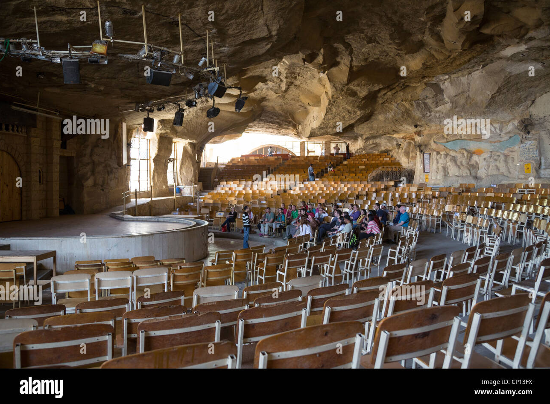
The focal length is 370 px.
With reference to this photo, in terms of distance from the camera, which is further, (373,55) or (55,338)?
(373,55)

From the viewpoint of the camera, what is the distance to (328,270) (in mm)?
5785

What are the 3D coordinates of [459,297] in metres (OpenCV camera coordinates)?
(1.61, 0.83, 3.23)

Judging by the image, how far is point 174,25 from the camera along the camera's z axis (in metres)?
8.18

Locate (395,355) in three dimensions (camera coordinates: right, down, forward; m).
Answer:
(0.67, 0.85, 2.05)

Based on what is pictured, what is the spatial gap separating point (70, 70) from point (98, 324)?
689cm

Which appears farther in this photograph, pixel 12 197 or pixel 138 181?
pixel 138 181

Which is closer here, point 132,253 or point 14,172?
point 132,253

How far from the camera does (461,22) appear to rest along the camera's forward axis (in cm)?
1020

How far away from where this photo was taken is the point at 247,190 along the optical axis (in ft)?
68.6

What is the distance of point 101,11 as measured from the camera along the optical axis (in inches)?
281

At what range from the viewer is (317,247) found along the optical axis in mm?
7442

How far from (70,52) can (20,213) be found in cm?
764

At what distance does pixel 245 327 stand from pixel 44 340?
118cm

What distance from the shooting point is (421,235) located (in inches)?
433

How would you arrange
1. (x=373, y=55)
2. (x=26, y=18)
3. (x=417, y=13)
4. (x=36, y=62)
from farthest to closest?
(x=373, y=55), (x=417, y=13), (x=36, y=62), (x=26, y=18)

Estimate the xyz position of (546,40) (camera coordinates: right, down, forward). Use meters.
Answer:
(8.20, -4.88, 11.18)

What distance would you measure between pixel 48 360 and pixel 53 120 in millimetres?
13497

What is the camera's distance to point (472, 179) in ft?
57.5

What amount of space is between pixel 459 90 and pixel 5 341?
17.1m

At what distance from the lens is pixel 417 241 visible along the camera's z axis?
9.83 m

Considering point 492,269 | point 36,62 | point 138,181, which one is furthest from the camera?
point 138,181
